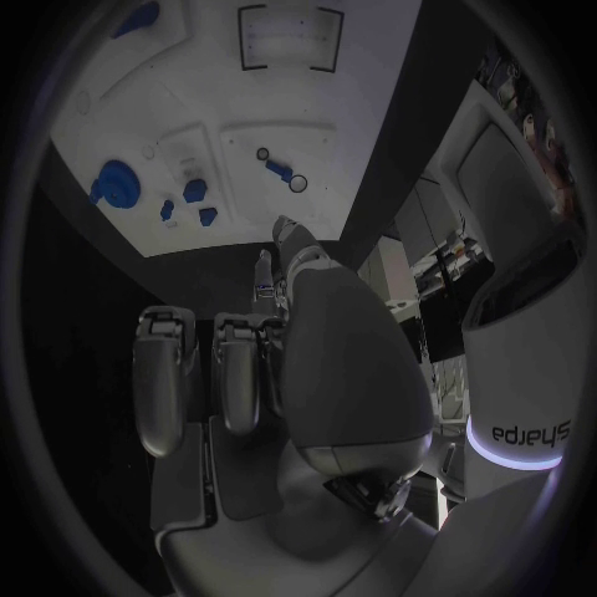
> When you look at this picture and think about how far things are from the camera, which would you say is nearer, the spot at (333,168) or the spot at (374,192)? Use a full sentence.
The spot at (333,168) and the spot at (374,192) differ in depth, and the closer of them is the spot at (333,168).
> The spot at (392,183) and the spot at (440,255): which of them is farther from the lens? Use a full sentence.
From the camera's viewpoint, the farther of the spot at (392,183) and the spot at (440,255) is the spot at (440,255).
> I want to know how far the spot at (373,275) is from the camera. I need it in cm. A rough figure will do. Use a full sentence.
From the viewpoint of this photo, the spot at (373,275) is 162 cm away.
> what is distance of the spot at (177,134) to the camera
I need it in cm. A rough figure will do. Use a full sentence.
The distance between the lens and the spot at (177,134) is 11 cm.
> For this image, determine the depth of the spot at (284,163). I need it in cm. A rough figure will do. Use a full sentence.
Measured from the camera, the spot at (284,163) is 16 cm away.
